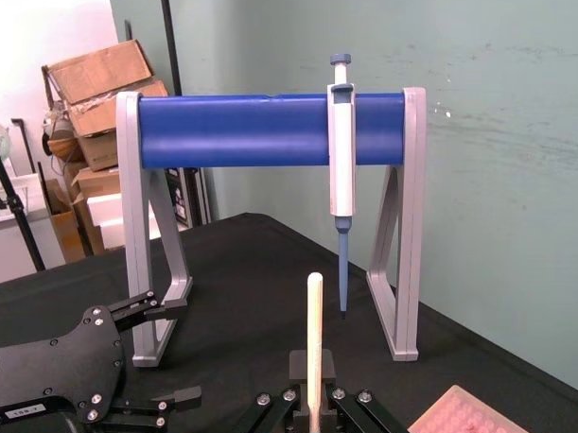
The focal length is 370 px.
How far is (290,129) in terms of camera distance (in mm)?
361

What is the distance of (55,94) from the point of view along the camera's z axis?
1843 mm

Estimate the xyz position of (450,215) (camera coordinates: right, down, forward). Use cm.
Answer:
(31.8, -0.3, 73.0)

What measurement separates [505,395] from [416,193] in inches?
8.49

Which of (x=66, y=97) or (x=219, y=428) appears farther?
(x=66, y=97)

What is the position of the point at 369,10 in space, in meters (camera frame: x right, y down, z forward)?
(0.162, -0.415, 0.757)

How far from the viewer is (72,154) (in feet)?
5.98

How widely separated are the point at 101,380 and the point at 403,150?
0.32 meters

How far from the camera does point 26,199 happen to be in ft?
3.53

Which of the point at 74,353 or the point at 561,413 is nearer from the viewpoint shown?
the point at 74,353

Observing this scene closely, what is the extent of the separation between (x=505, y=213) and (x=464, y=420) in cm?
47.1

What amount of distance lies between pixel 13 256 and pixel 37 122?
1.49 metres

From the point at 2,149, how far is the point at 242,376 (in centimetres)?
109.7

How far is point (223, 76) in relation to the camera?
129.7 cm

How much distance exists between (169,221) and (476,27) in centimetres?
56.6

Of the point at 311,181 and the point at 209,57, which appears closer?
the point at 311,181

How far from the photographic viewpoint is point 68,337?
0.861 ft

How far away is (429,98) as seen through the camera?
700 mm

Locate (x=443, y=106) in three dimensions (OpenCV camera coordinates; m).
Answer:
(0.282, -0.201, 0.683)

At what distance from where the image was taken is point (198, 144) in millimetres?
364

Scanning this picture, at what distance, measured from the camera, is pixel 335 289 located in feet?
1.72

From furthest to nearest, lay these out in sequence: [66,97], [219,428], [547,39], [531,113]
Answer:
[66,97]
[531,113]
[547,39]
[219,428]

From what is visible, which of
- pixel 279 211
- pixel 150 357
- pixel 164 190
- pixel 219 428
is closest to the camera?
pixel 219 428
